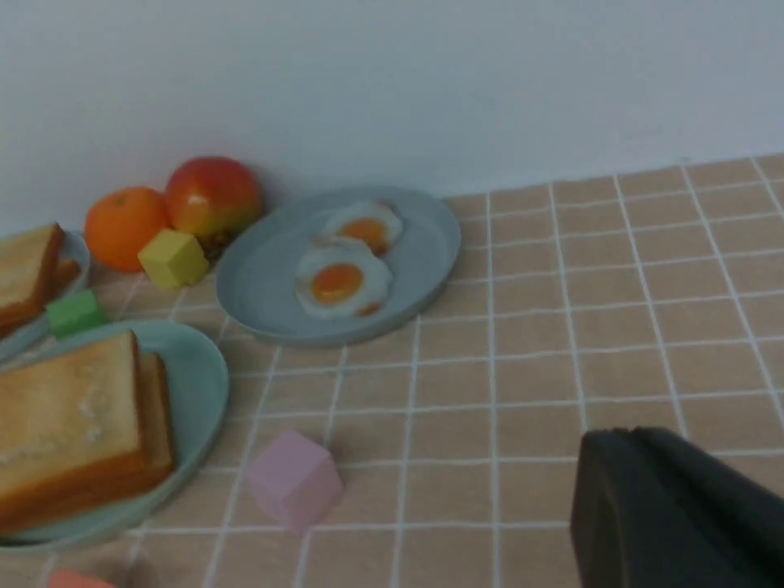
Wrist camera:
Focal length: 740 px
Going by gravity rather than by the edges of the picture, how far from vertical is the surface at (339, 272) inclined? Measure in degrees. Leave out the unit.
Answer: 86
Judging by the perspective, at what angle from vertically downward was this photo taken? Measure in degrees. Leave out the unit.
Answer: 52
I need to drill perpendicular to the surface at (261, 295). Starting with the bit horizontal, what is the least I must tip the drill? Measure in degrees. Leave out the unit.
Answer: 85
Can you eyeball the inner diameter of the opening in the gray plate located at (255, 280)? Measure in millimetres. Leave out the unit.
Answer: 174
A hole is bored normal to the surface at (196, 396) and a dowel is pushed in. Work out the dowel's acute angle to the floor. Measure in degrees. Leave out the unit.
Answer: 79
